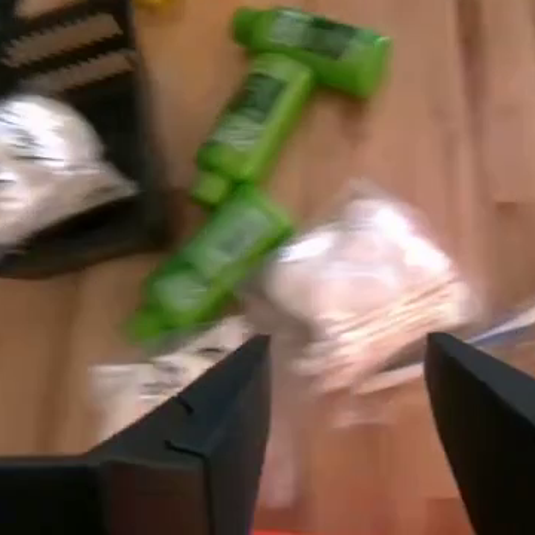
What gripper opening do I need for the green Pert bottle @ <237, 153>?
A: 17mm
B: 36mm
Answer: B
i need the depth for the green Pert bottle @ <237, 153>
A: 122mm
B: 255mm
C: 1117mm
D: 534mm
Answer: B
